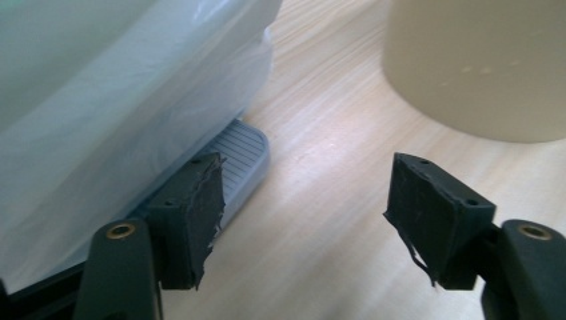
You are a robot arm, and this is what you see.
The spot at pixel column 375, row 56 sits 218 mm from the camera.
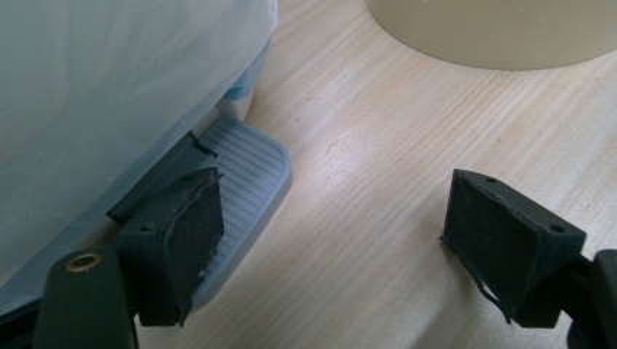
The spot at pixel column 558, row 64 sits 148 mm from the camera.
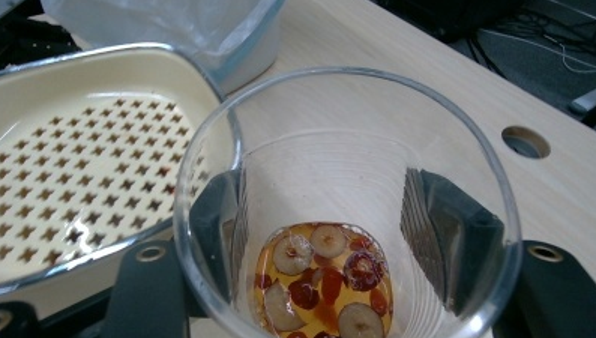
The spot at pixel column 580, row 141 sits 358 mm from the camera.
